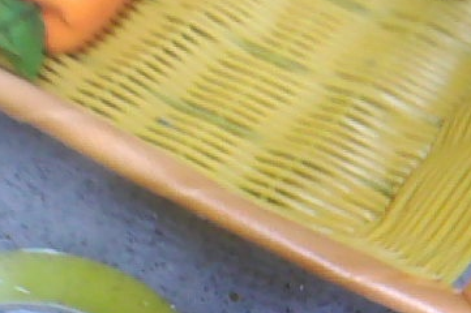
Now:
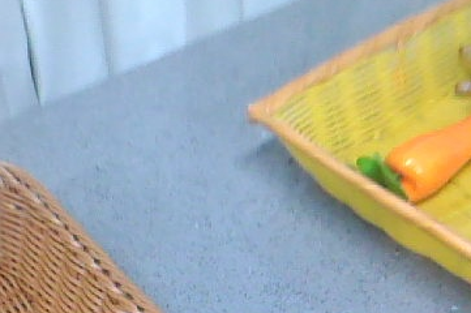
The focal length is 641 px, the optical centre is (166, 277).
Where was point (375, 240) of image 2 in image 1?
[23, 129]
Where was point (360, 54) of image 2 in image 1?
out of view
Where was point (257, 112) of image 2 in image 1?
out of view
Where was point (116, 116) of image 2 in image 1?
out of view
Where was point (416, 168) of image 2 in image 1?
out of view
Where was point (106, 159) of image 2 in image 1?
out of view
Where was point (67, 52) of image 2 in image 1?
out of view
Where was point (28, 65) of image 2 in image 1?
out of view
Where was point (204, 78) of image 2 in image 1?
out of view
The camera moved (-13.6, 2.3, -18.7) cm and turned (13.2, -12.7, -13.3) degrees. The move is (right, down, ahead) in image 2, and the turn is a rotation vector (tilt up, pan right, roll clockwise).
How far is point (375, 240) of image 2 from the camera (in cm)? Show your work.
Same point in image 1: (23, 129)
Lens distortion: small
With the camera's turn undone = (23, 129) rotated by (-13.2, 12.7, 13.3) degrees = (188, 269)
Shift in x = 188 − 375 = -187 px
Pixels from centre = 188 − 166 = 22 px
Depth = (focal length × move right − pixels from centre × move ahead) ÷ shift = (641 × (-13.6) − 22 × (-18.7)) ÷ (-187) = (-8717.6 − (-411.4)) ÷ (-187) = -8306.2 ÷ (-187) = 44.4 cm
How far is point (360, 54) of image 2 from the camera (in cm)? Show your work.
Same point in image 1: out of view, so can't triangulate
Depth ≈ 48.9 cm
